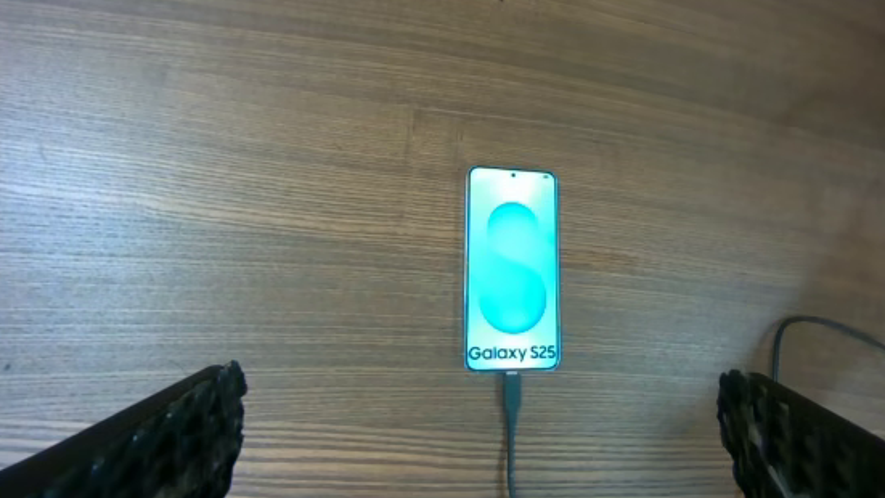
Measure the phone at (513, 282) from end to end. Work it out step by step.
Real size ≈ 14.5 cm
Endpoints: (513, 169), (513, 370)
Apparent size = 370 - 169 = 201 px
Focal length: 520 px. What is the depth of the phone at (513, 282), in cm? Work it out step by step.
Distance from the camera = focal length * real size / apparent size = 520 * 14.5 / 201 = 37.5 cm
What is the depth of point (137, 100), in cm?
33.0
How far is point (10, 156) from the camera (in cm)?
30.5
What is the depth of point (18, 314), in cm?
29.3
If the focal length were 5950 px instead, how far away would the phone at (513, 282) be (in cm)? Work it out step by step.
Distance from the camera = focal length * real size / apparent size = 5950 * 14.5 / 201 = 429.2 cm
